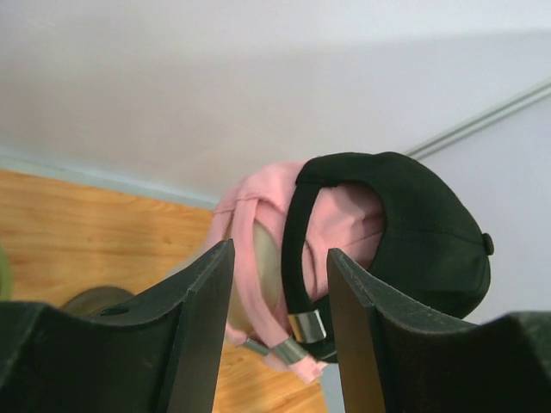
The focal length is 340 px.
I need to move sideways to line up with the pink hat at pixel (347, 214), and the move is 4.4 centimetres to the right.
For alignment with the black hat at pixel (433, 249), the direction of travel is right.
The pink hat at pixel (347, 214) sits 22.4 centimetres from the camera.
Only counting the approach direction, the black hat at pixel (433, 249) is forward of the fingertip plane by 3.4 centimetres.
